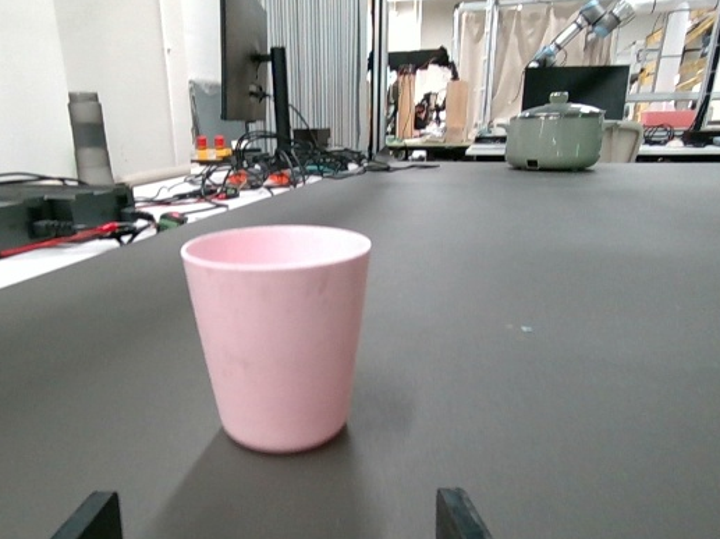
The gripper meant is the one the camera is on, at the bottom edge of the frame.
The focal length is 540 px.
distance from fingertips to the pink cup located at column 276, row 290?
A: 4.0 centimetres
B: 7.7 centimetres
B
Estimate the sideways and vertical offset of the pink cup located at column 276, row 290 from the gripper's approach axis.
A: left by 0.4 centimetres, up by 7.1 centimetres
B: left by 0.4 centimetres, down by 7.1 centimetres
A
